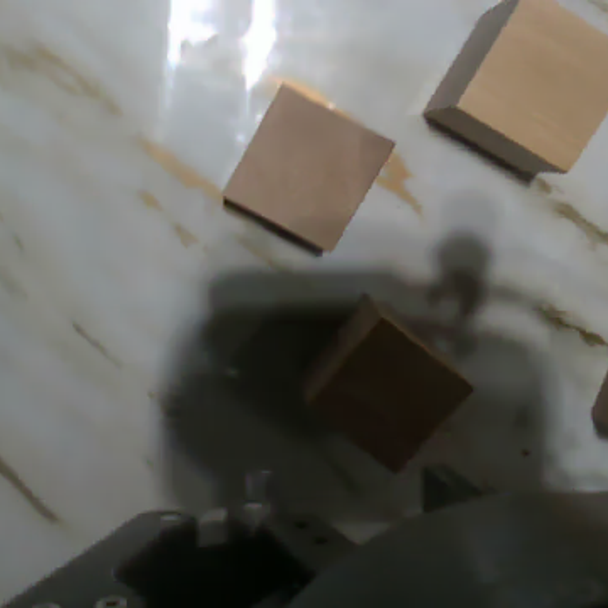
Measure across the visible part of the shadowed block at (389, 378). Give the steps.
True span ≈ 5.6 cm
Edges: (346, 431), (420, 341)
Apparent span = sqrt((420 - 346)^2 + (431 - 341)^2) = 117 px
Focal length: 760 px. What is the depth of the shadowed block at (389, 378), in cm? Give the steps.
Depth = focal length * true span / apparent span = 760 * 5.6 / 117 = 36.4 cm
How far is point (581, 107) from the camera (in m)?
0.340
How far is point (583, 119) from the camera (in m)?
0.341
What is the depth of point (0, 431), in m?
0.442
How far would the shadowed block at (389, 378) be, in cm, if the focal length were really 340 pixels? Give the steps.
Depth = focal length * true span / apparent span = 340 * 5.6 / 117 = 16.3 cm
